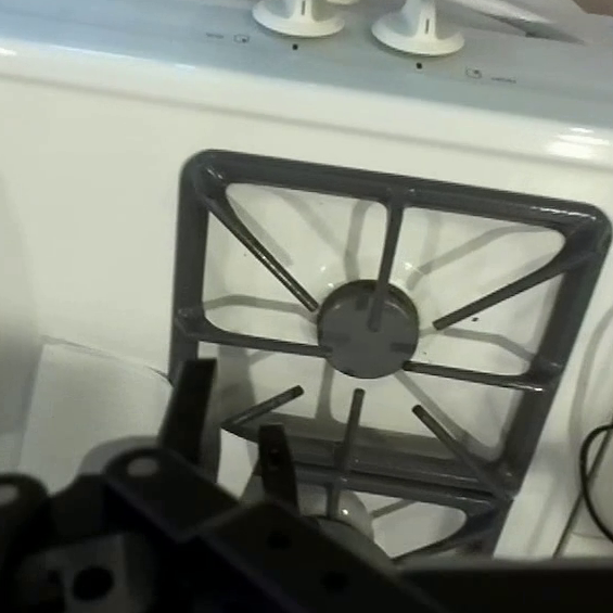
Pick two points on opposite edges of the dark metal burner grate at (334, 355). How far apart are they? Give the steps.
Physical size ≈ 26.0 cm
Edge pixels: (173, 332), (556, 388)
Size in the image = √((556 - 173)² + (388 - 332)²) = 387 px
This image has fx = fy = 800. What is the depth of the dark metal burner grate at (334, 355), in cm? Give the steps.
Depth = focal length · physical size / size in the image = 800 · 26.0 / 387 = 53.7 cm
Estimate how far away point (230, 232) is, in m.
0.50
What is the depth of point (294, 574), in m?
0.09
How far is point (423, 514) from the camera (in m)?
0.65
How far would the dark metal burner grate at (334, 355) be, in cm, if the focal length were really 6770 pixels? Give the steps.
Depth = focal length · physical size / size in the image = 6770 · 26.0 / 387 = 454.8 cm
